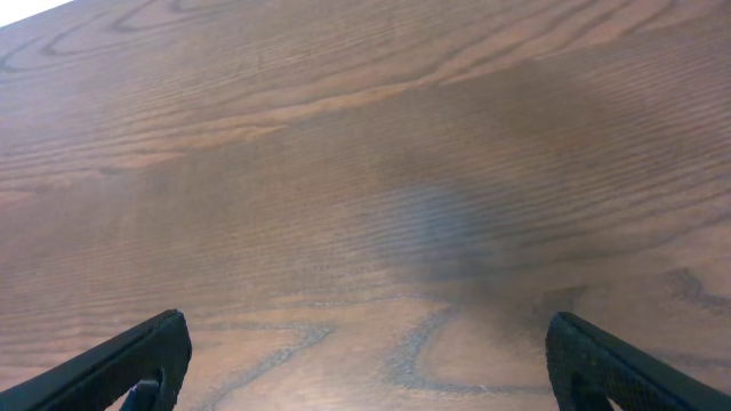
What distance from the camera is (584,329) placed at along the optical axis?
0.080m

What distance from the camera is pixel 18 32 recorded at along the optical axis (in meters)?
0.550

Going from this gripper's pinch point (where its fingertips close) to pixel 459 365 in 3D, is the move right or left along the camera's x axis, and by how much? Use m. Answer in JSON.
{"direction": "right", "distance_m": 0.058}

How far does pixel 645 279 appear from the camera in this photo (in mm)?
213

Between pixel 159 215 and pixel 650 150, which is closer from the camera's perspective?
pixel 650 150

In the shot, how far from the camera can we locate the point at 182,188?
33.4cm

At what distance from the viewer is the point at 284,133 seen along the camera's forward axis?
330 mm

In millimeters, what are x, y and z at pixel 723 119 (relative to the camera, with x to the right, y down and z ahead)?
(235, -55, 239)

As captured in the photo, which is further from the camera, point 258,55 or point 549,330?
point 258,55

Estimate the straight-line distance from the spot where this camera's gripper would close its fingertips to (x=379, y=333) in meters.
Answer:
0.152

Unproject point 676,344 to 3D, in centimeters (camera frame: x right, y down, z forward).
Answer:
(16.9, 7.5, 19.7)

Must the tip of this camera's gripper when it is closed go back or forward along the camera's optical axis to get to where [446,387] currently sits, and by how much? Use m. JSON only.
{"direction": "forward", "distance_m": 0.121}

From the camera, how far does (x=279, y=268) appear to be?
10.86 inches

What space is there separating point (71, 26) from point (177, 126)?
318 mm

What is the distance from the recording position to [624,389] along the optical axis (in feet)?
0.219

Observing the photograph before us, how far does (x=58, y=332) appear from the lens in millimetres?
303

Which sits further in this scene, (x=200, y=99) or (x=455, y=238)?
(x=200, y=99)

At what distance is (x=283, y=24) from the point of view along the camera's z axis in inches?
15.58

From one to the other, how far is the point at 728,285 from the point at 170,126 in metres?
0.448

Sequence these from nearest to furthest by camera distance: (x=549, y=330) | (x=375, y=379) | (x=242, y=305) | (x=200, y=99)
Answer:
1. (x=549, y=330)
2. (x=375, y=379)
3. (x=242, y=305)
4. (x=200, y=99)

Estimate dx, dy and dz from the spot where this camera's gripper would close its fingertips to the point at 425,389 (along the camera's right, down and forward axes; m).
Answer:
(0.038, 0.075, 0.124)

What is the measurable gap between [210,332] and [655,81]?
0.367 metres

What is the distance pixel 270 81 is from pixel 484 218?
0.800ft

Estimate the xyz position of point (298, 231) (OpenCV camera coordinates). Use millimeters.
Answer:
(-49, 21, 285)

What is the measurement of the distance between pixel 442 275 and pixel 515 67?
0.180 m

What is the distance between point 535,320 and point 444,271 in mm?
60

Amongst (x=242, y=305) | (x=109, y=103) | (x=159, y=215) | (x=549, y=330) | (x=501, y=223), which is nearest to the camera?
(x=549, y=330)
